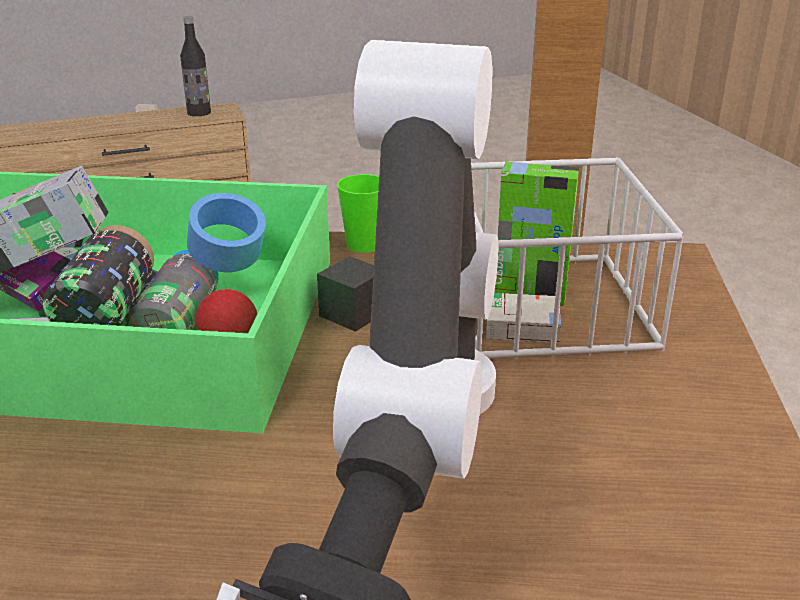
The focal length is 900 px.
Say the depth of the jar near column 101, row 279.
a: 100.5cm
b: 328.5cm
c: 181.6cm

a

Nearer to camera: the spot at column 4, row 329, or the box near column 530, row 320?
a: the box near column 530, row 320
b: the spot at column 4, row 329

b

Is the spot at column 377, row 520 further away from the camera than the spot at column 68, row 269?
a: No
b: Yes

a

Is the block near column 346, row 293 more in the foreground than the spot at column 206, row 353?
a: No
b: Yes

a

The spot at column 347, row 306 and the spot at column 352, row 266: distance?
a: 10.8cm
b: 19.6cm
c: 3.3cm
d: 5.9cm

d

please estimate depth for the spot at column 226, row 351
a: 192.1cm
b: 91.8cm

b

